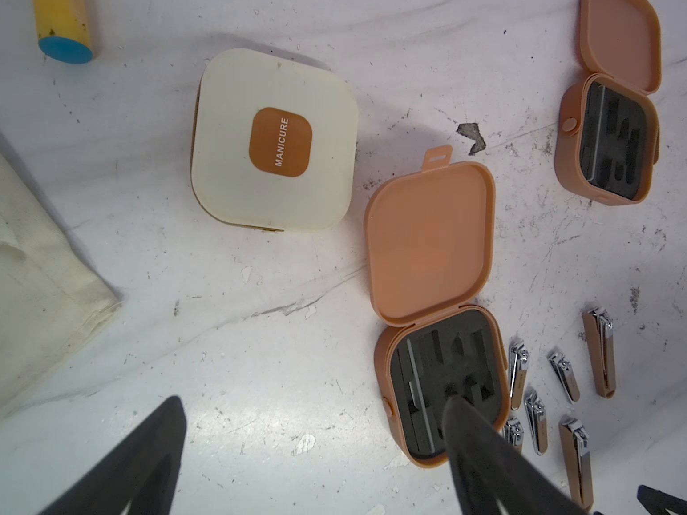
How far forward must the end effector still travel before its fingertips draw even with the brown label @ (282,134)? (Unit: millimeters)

147 mm

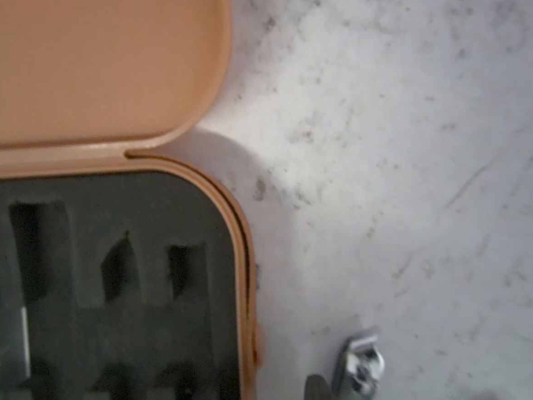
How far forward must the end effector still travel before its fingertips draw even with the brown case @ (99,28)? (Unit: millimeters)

32 mm

